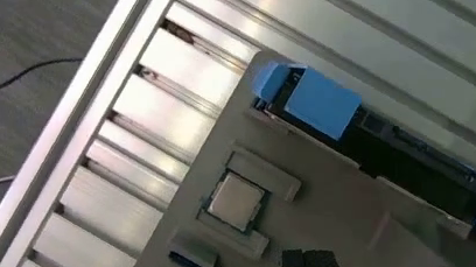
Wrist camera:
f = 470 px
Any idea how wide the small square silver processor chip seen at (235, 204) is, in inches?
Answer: about 1.3 in
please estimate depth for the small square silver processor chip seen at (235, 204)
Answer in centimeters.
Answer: about 32.8 cm
